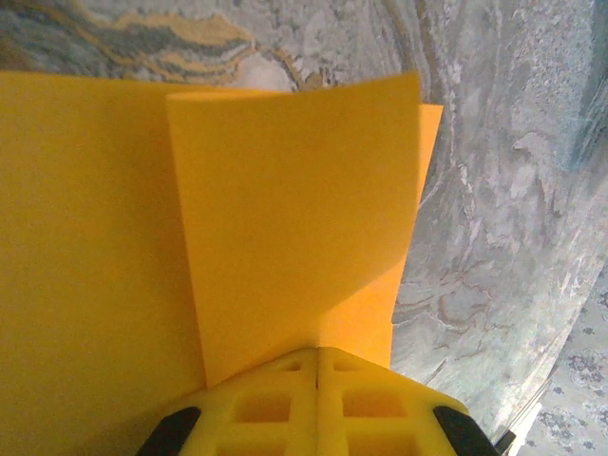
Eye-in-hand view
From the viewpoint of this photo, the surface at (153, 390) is 7 cm away.
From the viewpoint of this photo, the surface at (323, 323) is 9 cm away.
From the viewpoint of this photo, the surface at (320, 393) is 7 cm away.
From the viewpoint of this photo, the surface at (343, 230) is 8 cm away.
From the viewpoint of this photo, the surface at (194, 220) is 6 cm away.
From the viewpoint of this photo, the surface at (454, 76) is 9 cm away.
